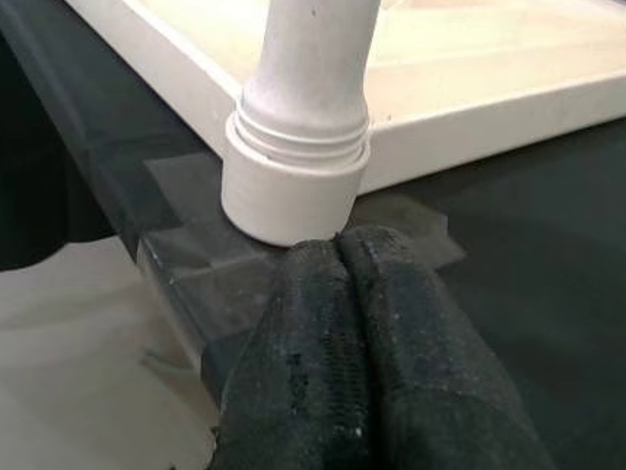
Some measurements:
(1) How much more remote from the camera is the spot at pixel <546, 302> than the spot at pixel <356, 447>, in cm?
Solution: 15.0 cm.
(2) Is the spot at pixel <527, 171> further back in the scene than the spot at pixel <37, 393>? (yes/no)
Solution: No.
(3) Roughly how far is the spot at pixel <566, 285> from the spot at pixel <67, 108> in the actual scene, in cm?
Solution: 22.3 cm.
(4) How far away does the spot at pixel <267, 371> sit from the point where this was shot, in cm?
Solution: 6.4 cm.
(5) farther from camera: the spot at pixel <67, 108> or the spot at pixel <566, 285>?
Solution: The spot at pixel <67, 108>.
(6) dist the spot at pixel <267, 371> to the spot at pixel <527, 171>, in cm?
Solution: 24.3 cm.
